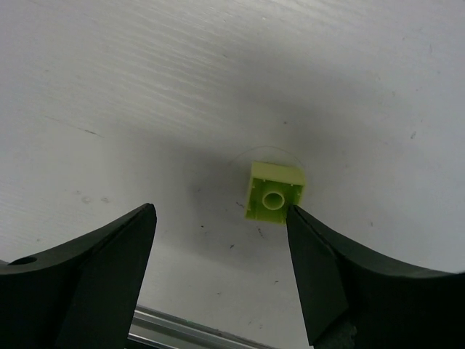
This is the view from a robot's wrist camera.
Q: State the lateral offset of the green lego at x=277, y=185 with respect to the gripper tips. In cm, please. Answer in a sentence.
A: I need to move sideways to line up with the green lego at x=277, y=185, and the move is 3.2 cm to the right.
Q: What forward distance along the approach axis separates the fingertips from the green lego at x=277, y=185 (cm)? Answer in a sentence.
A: The axial distance from the jaws to the green lego at x=277, y=185 is 2.0 cm.
